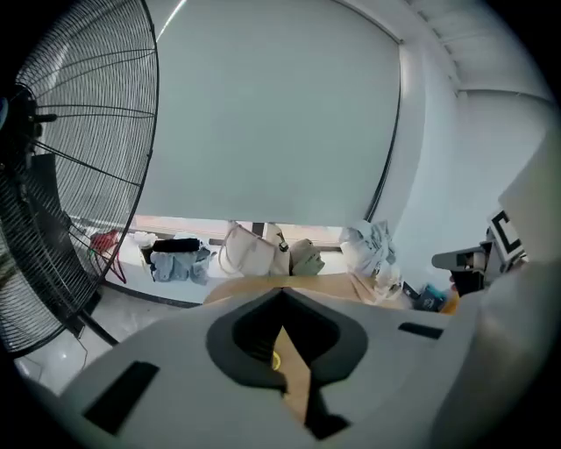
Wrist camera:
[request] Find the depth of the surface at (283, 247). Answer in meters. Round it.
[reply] about 0.57 m
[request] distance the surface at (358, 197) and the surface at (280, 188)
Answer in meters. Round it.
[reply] about 0.61 m
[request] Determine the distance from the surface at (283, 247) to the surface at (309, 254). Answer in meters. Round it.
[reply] about 0.20 m
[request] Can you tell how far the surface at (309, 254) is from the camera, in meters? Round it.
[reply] about 0.70 m
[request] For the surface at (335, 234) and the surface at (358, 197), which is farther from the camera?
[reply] the surface at (335, 234)
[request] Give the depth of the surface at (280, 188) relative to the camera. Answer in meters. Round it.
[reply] about 0.74 m
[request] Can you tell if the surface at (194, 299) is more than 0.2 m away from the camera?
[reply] yes
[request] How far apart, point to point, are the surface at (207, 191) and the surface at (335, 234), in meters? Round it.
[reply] about 1.04 m
